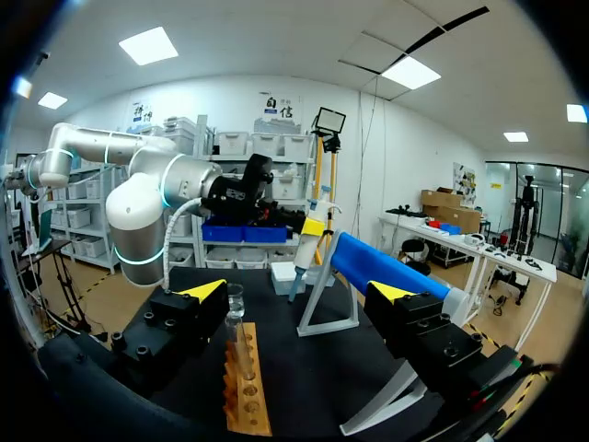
(1) Is the surface at column 262, row 123 more than 4.7 m from where the picture was taken? Write 1 for yes and 0 for no.
Solution: 0
(2) Could you check which is nearer to the camera, the surface at column 356, row 119 or the surface at column 371, row 339?
Solution: the surface at column 371, row 339
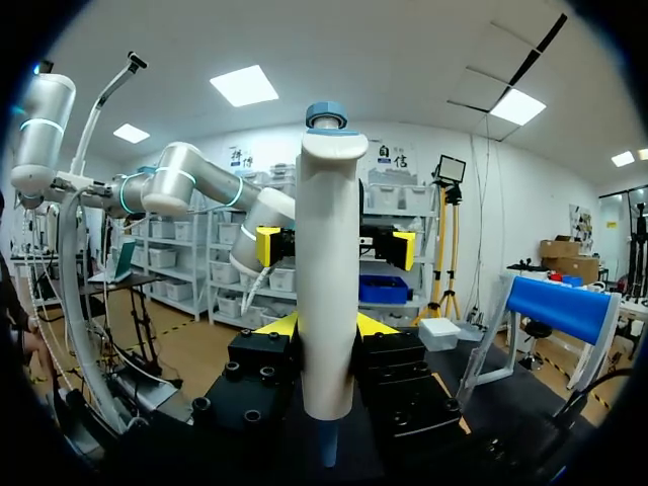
(3) Is the surface at column 481, row 134 more than 1 m from where the picture was taken? Write 1 for yes and 0 for no.
Solution: 1
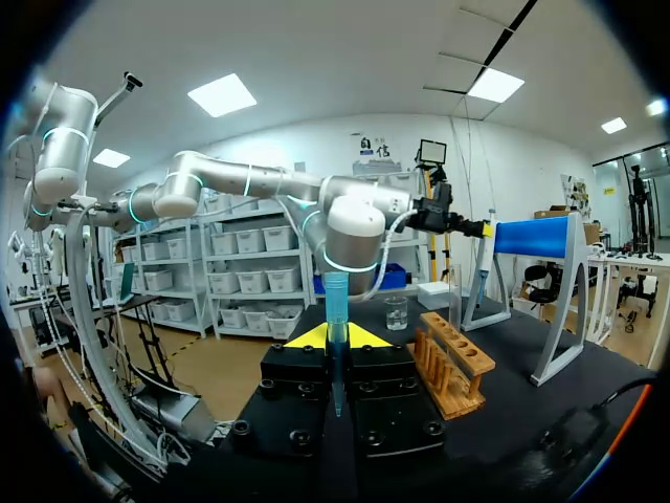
(4) Is the surface at column 434, row 214 more than 0.3 m from where the picture was taken? Write 1 for yes and 0 for no.
Solution: 1
